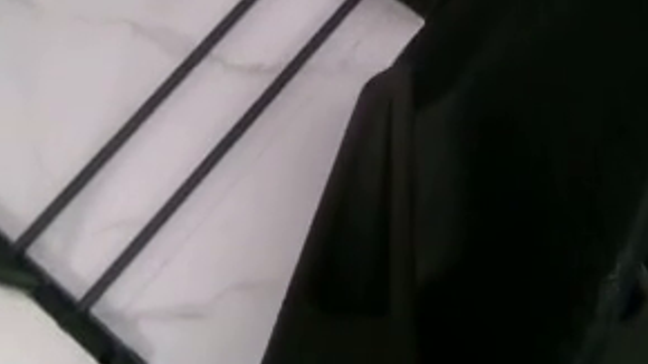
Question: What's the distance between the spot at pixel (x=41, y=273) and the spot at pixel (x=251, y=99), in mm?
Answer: 403 mm

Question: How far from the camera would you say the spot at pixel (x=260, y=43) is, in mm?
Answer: 1210 mm

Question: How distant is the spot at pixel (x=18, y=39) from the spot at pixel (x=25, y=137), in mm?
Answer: 183 mm

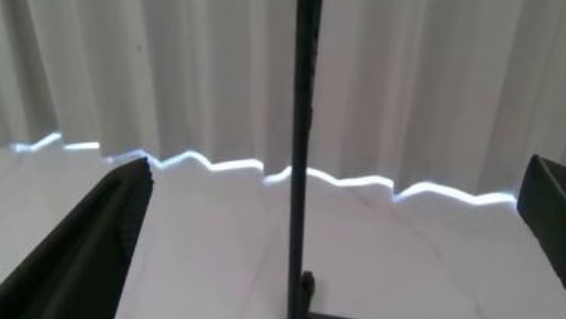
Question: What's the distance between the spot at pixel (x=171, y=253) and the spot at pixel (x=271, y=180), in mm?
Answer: 412 mm

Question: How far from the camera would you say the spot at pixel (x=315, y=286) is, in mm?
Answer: 1121 mm

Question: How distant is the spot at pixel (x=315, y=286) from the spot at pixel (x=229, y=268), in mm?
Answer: 208 mm

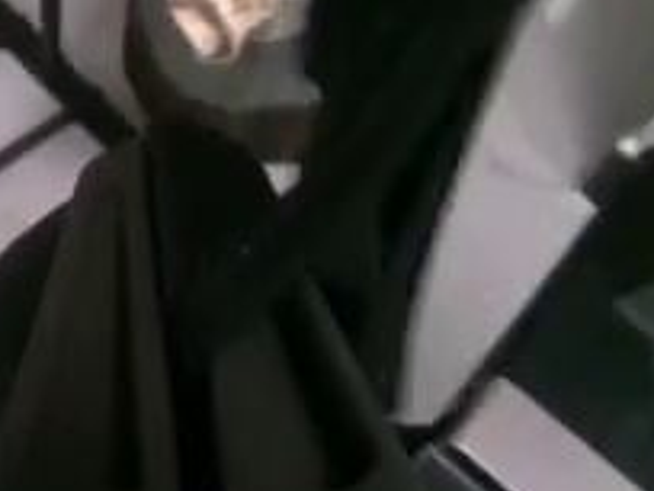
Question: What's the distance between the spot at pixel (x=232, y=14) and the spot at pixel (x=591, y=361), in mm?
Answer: 371 mm

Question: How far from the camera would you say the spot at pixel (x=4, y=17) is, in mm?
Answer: 1232 mm

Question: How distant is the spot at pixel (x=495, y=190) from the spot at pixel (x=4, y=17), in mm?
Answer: 620 mm

